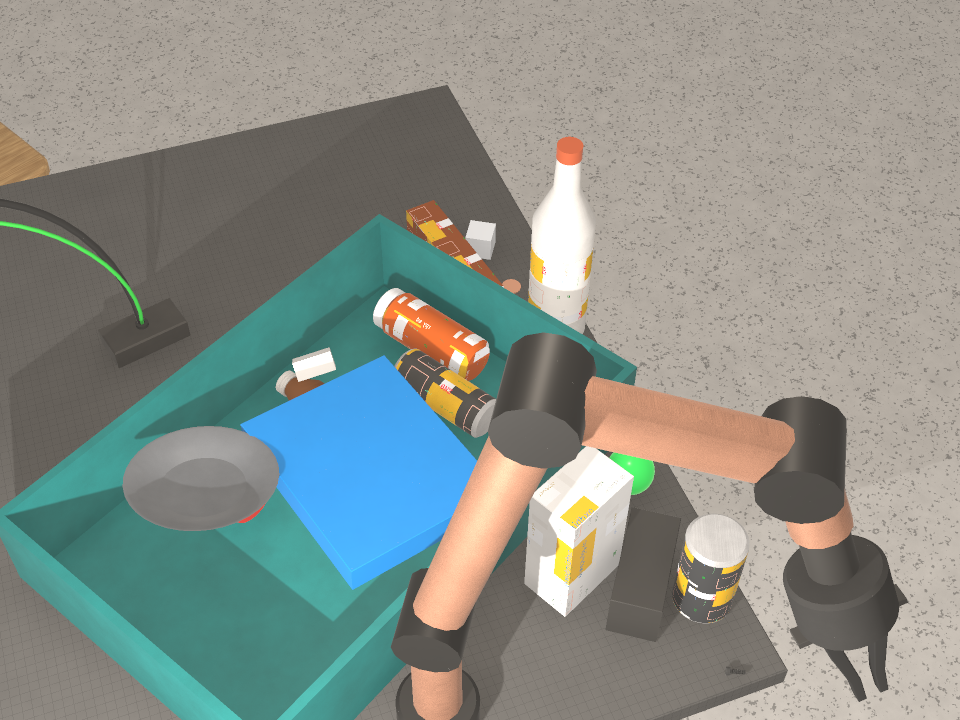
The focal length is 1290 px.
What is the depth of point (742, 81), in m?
3.518
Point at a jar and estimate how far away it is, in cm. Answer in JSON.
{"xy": [431, 333], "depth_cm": 160.0}
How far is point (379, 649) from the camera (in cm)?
129.0
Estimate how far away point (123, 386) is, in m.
1.617
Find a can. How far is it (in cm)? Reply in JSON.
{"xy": [447, 392], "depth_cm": 154.7}
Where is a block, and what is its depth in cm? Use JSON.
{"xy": [314, 364], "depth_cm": 155.3}
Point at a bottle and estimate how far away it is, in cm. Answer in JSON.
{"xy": [563, 242], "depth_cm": 152.6}
